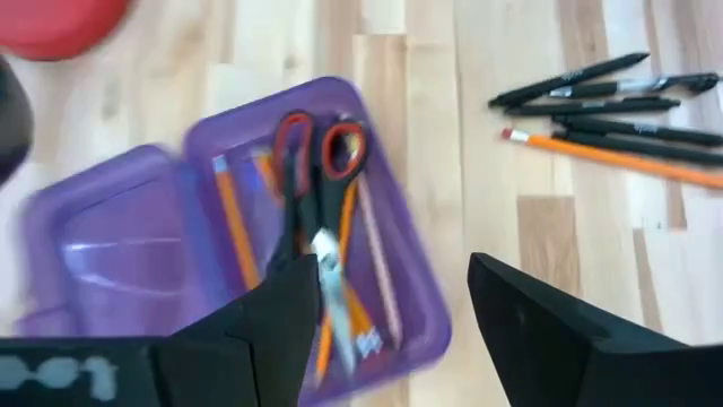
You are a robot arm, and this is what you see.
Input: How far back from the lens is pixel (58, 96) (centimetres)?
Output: Around 31.8 cm
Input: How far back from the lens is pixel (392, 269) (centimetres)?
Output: Around 28.0 cm
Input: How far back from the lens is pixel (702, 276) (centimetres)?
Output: Around 27.9 cm
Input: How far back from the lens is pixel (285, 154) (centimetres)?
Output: Around 28.6 cm
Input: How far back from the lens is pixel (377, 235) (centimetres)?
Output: Around 28.5 cm
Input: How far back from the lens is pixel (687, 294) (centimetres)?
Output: Around 27.7 cm
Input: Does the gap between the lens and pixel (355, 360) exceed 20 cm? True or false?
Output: True
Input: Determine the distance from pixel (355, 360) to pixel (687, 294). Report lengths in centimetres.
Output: Around 25.8 cm
